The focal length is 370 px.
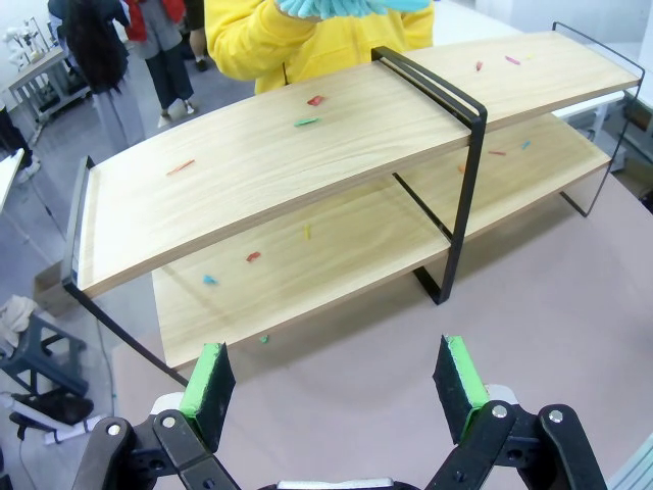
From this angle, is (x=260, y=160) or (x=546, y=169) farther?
(x=546, y=169)

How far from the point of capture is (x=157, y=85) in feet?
8.672

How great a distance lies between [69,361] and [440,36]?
2212mm

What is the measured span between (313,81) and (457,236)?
0.874 ft

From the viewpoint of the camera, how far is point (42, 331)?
143.2cm

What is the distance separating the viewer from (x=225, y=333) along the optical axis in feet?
1.427

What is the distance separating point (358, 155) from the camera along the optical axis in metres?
0.325

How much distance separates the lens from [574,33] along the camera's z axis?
472 mm

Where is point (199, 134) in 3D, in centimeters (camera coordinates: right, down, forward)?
(-14.3, -13.1, 38.4)

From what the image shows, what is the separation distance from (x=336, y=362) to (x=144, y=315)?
4.873 ft

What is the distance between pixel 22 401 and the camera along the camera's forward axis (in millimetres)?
1189

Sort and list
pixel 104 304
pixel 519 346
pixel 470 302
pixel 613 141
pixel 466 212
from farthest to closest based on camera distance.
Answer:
pixel 613 141
pixel 104 304
pixel 470 302
pixel 519 346
pixel 466 212

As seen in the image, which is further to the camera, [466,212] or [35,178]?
[35,178]

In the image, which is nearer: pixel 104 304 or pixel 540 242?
pixel 540 242

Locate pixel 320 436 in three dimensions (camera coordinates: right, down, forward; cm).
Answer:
(-0.9, 26.8, 49.0)

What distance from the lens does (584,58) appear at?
431 mm

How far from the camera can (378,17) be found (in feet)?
2.230

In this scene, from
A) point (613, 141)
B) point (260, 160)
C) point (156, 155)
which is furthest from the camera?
point (613, 141)

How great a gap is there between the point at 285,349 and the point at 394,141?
0.384 m

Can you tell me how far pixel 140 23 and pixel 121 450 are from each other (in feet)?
9.806

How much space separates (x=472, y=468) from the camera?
7.2 centimetres

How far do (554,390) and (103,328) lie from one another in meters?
1.950

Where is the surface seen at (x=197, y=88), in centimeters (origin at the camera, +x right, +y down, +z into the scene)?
(-128.0, -160.5, 326.1)
